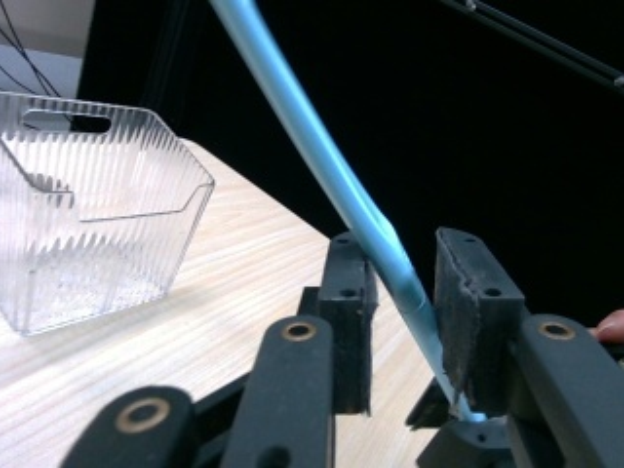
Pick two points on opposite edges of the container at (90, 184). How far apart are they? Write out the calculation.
Physical size: about 14.2 cm
Edges: (88, 102), (92, 316)
Size in the image = sqrt((92 - 88)^2 + (316 - 102)^2) = 214 px
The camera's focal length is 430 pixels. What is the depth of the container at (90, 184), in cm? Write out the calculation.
Distance = focal length * physical size / size in the image = 430 * 14.2 / 214 = 28.5 cm
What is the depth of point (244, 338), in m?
0.330
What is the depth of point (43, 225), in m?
0.213
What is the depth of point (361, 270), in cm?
8.9
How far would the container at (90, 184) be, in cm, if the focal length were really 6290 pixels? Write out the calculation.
Distance = focal length * physical size / size in the image = 6290 * 14.2 / 214 = 417.4 cm
